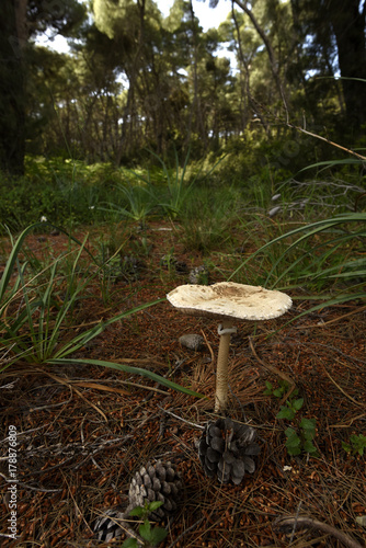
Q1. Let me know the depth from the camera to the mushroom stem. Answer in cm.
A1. 38.4

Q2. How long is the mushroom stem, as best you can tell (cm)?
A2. 10.3

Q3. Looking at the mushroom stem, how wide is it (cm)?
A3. 1.2

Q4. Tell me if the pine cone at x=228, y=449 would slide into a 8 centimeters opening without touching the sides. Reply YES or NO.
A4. YES.

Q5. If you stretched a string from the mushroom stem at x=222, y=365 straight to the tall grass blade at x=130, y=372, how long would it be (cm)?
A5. 10.6

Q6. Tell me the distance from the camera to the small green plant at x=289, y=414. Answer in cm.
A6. 35.8

